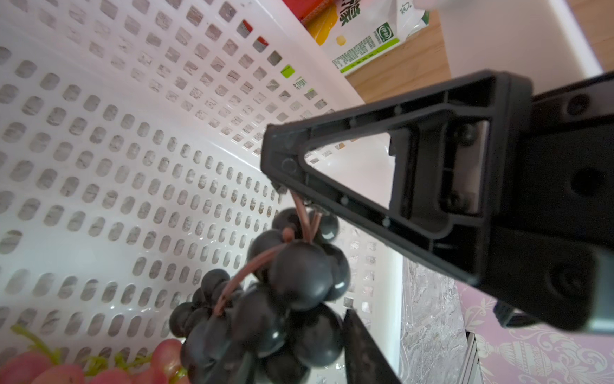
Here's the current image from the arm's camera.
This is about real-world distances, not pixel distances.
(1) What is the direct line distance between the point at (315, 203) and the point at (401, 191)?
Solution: roughly 3.8 cm
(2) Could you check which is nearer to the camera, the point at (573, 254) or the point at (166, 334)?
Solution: the point at (573, 254)
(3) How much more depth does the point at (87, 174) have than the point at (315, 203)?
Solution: roughly 5.0 cm
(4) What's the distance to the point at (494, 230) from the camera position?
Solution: roughly 7.4 cm
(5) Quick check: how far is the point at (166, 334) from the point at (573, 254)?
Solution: roughly 19.9 cm
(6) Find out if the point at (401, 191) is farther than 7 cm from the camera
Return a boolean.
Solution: true
